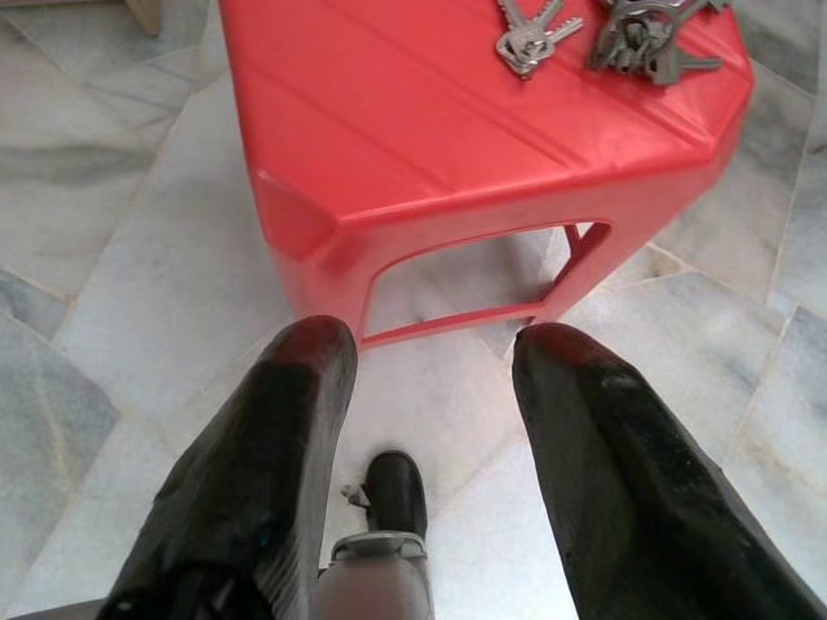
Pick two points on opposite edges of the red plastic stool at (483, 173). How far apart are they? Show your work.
True size ~ 23.8 cm
Edges: (250, 173), (720, 173)
Size in the image = 720 - 250 = 470 px
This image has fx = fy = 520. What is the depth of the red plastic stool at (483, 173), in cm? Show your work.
Distance = focal length * true size / size in the image = 520 * 23.8 / 470 = 26.3 cm
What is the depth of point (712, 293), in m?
0.71
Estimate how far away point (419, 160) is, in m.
0.24
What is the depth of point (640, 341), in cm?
69.3
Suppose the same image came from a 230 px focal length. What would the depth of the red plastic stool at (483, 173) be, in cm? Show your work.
Distance = focal length * true size / size in the image = 230 * 23.8 / 470 = 11.6 cm
